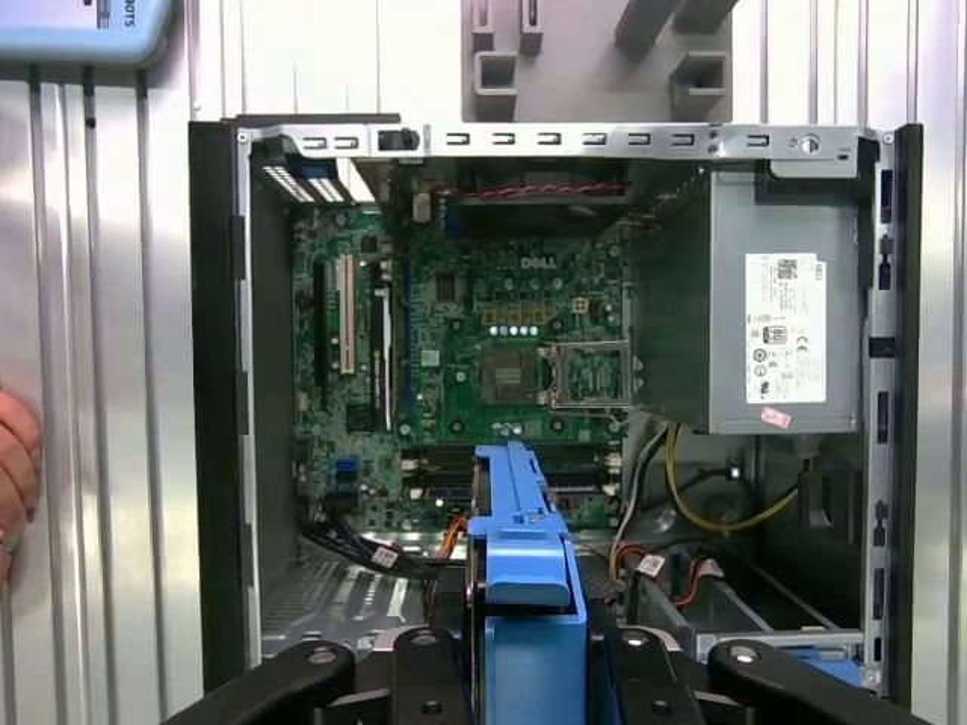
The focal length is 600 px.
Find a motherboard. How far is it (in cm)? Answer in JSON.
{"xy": [441, 346], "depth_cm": 44.7}
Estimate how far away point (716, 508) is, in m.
0.464
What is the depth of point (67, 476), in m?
0.461
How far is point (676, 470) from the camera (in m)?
0.463
